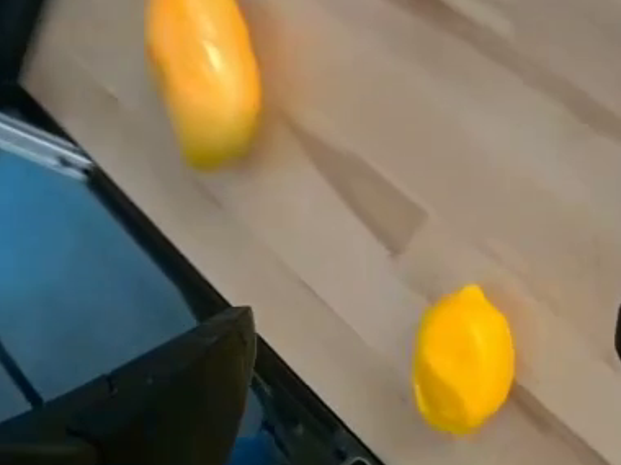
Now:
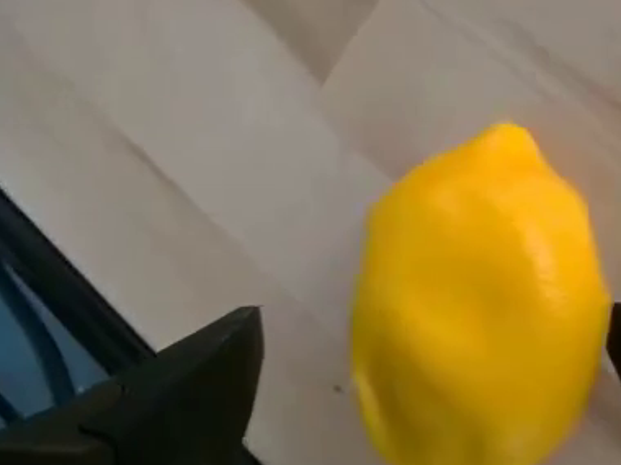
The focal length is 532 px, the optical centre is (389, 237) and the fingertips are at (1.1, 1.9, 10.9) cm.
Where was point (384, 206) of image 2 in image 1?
[427, 316]
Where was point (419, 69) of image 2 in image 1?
[439, 256]
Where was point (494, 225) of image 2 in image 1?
[463, 327]
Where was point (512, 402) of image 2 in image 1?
[476, 391]
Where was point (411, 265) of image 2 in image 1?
[437, 342]
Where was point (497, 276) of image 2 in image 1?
[470, 346]
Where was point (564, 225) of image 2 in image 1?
[491, 327]
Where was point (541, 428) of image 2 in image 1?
[489, 402]
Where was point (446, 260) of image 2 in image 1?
[450, 340]
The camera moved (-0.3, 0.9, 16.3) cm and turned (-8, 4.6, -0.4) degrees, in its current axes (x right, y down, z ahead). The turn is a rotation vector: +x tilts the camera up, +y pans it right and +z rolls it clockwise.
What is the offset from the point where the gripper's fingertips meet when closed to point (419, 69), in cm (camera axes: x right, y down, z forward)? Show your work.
Match in image 1: (439, 256)
Lens distortion: small
Corrected for the turn = (439, 256) rotated by (8, -4.6, 0.4) degrees = (396, 182)
Shift in y = 182 − 69 = 113 px
Pixels from centre = 182 − 237 = -55 px
Depth = (focal length × move down − pixels from centre × move ahead) ÷ shift = (532 × 0.9 − (-55) × 16.3) ÷ 113 = (478.8 − (-896.5)) ÷ 113 = 1375.3 ÷ 113 = 12.2 cm
Right of the camera = (x − centre x) × depth ÷ focal length = (419 − 389) × 12.2 ÷ 532 = 0.7 cm
Down from the camera = (y − centre y) × depth ÷ focal length = (69 − 237) × 12.2 ÷ 532 = -3.9 cm
Offset = (right, down, depth) − fingertips = (0.7, -3.9, 12.2) − (1.1, 1.9, 10.9) = (-0.4, -5.8, 1.3) cm
Between the fingers? no
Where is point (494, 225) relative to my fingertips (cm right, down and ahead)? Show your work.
Match in image 1: (463, 327)
Lens distortion: small
Corrected for the turn = (463, 327) rotated by (8, -4.6, 0.4) degrees = (419, 252)
Shift in x = 419 − 494 = -75 px
Pixels from centre = 419 − 389 = 30 px
Depth = (focal length × move right − pixels from centre × move ahead) ÷ shift = (532 × (-0.3) − 30 × 16.3) ÷ (-75) = (-159.6 − 489) ÷ (-75) = -648.6 ÷ (-75) = 8.6 cm
Right of the camera = (x − centre x) × depth ÷ focal length = (494 − 389) × 8.6 ÷ 532 = 1.7 cm
Down from the camera = (y − centre y) × depth ÷ focal length = (225 − 237) × 8.6 ÷ 532 = -0.2 cm
Offset = (right, down, depth) − fingertips = (1.7, -0.2, 8.6) − (1.1, 1.9, 10.9) = (0.6, -2.1, -2.3) cm
Between the fingers? no
